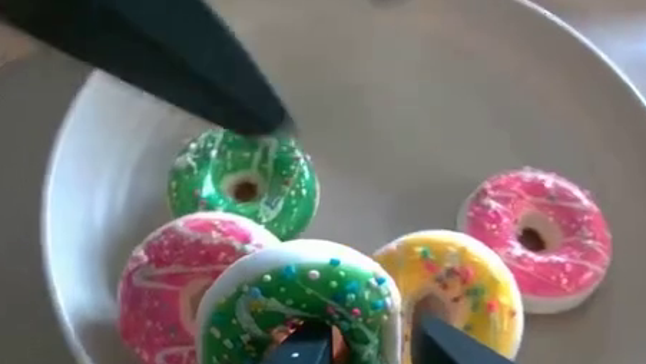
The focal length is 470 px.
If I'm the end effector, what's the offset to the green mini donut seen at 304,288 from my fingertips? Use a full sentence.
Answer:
Your fingertips get to the green mini donut seen at 304,288 if you move the hand 0.6 inches left, 0.7 inches up and 0.5 inches back.
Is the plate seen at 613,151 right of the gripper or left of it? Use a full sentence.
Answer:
To bring the tool in line with the plate seen at 613,151, nudge it right.
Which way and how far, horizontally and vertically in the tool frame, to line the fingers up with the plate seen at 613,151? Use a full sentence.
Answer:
In the end effector's frame, pointing the fingers straight at the plate seen at 613,151 calls for a shift of 3.5 inches right and 1.2 inches up.
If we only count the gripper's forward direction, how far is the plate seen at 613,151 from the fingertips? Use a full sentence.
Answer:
The fingertips would come level with the plate seen at 613,151 after a forward move of 2.7 inches.
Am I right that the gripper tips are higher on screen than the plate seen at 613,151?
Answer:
No.
